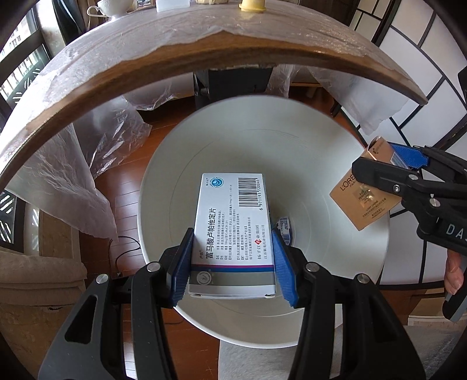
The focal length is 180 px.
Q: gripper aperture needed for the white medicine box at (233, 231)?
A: I'd put it at 46 mm.
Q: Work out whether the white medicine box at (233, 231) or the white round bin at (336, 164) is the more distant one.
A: The more distant is the white round bin.
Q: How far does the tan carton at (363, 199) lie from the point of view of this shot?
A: About 110 mm from the camera.
